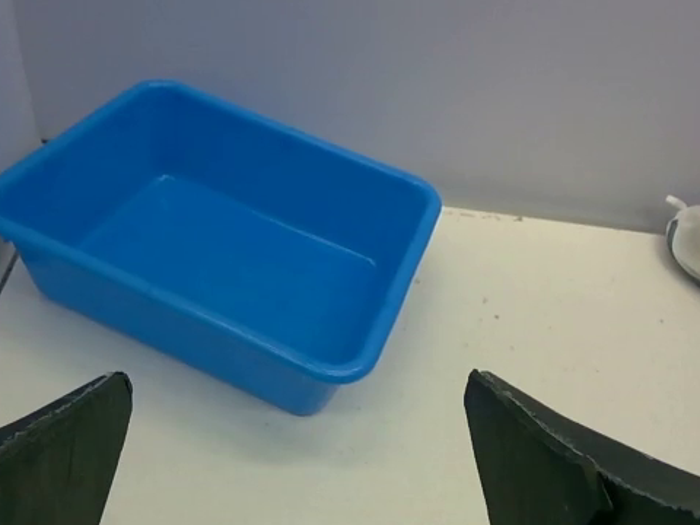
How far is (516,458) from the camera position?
11.0 cm

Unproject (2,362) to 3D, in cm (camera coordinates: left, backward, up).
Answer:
(33.3, -52.9, -9.6)

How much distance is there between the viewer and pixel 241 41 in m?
0.704

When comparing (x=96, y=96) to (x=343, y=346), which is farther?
(x=96, y=96)

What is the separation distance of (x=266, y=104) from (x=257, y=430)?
43.8 cm

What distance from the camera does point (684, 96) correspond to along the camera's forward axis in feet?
2.574

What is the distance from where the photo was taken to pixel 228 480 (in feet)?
1.632

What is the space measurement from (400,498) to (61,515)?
0.460 metres

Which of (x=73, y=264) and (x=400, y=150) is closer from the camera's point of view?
(x=73, y=264)

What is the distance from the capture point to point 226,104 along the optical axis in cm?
69.9

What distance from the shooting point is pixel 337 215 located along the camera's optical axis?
72.0 centimetres

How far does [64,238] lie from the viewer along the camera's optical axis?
2.051 ft

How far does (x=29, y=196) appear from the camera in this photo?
556 millimetres

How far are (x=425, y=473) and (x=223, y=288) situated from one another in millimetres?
301

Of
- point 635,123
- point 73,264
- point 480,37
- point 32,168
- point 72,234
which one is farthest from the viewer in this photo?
point 635,123

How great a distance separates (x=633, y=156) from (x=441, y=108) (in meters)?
0.308

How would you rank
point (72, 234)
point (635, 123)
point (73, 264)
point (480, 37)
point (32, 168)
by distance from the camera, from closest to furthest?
point (73, 264), point (32, 168), point (72, 234), point (480, 37), point (635, 123)

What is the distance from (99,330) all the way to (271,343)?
0.224 m

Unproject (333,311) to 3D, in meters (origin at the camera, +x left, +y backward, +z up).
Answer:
(0.020, -0.664, -0.057)

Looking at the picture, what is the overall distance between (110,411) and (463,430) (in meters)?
0.508

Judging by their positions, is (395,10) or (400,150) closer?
(395,10)

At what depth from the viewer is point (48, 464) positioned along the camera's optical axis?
98mm

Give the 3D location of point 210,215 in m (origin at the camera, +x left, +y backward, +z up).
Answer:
(0.180, -0.733, 0.061)
